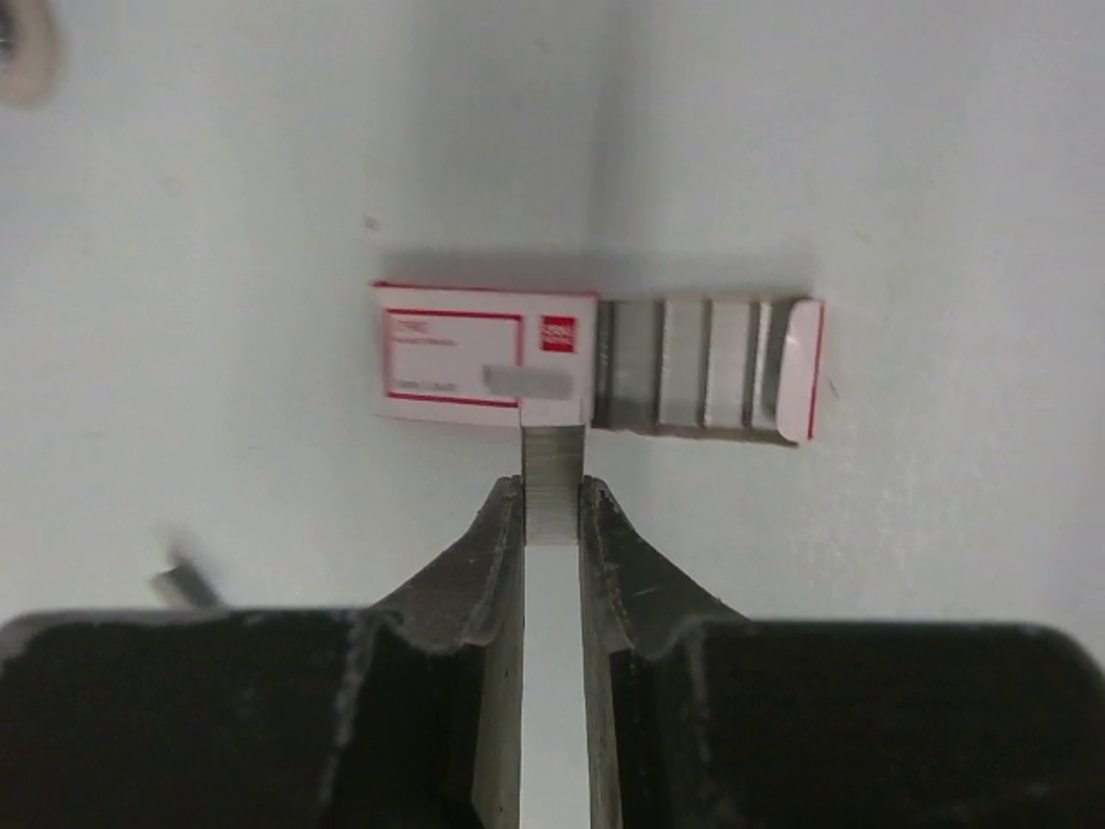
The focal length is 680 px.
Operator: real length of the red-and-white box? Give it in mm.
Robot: Physically, the red-and-white box is about 63 mm in length.
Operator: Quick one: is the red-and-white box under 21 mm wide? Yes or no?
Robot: no
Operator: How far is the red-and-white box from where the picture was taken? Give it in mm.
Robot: The red-and-white box appears at a camera distance of 193 mm.
